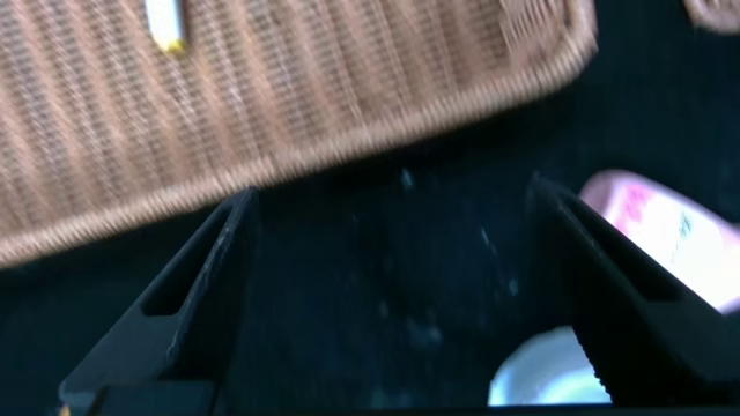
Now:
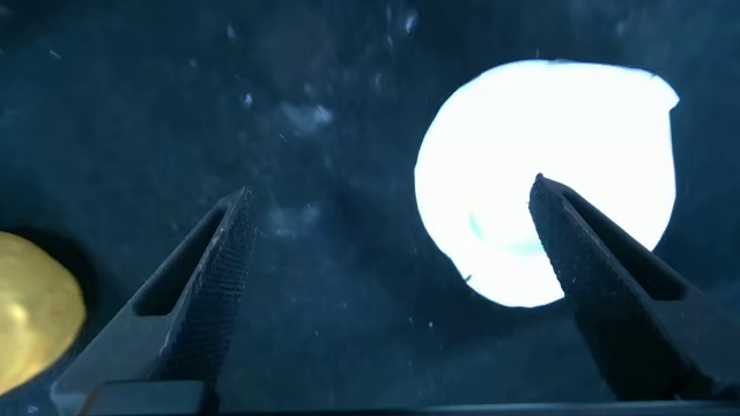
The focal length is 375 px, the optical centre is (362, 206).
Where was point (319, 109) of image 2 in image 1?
[433, 329]
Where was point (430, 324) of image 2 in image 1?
out of view
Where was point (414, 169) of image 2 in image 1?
[491, 387]
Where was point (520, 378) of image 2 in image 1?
out of view
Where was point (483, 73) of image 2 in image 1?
[557, 332]
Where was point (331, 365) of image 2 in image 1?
out of view
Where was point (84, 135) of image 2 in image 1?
[257, 306]
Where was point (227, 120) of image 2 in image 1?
[364, 321]
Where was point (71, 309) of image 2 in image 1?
out of view
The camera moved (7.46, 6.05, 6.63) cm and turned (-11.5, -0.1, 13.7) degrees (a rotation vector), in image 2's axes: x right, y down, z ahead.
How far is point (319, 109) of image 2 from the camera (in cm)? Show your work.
Match in image 1: (433, 329)
Lens distortion: small
Without the rotation = (433, 329) rotated by (11.5, 0.1, -13.7) degrees = (448, 231)
Parallax in x = 448 − 319 = 129 px
Pixels from centre = 448 − 362 = 86 px
Depth = (focal length × move right − pixels from centre × move ahead) / parallax = (375 × 7.46 − 86 × 6.63) / 129 = (2797.5 − 570.18) / 129 = 2227.32 / 129 = 17.3 cm
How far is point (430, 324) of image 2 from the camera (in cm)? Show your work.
Match in image 1: out of view, so can't triangulate
Depth by eye ≈ 20.2 cm
